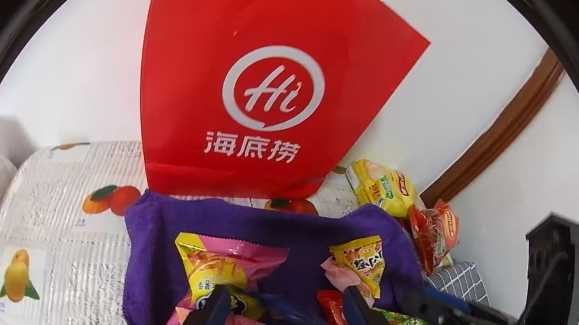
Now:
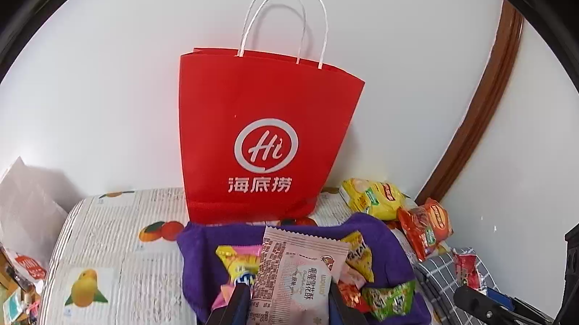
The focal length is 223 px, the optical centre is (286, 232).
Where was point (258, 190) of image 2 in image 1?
[248, 155]
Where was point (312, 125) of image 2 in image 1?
[350, 75]
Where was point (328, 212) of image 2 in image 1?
[331, 197]
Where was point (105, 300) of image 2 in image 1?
[37, 297]
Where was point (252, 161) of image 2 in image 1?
[247, 110]
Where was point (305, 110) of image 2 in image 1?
[347, 50]
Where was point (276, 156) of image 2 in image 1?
[285, 107]
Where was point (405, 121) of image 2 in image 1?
[436, 109]
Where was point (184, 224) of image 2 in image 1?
[141, 192]
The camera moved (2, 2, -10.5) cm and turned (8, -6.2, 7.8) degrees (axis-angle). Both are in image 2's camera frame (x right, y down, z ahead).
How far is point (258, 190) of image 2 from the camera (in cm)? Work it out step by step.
In image 1: (248, 155)
Lens distortion: small
With the camera's turn undone = (248, 155) rotated by (-8, 6.2, -7.8) degrees = (266, 193)
Disparity in x = 266 − 258 = 8 px, too small to triangulate
Depth ≈ 33.2 cm
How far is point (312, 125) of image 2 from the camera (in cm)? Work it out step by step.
In image 1: (350, 75)
Lens distortion: too large to triangulate
Depth ≈ 26.4 cm
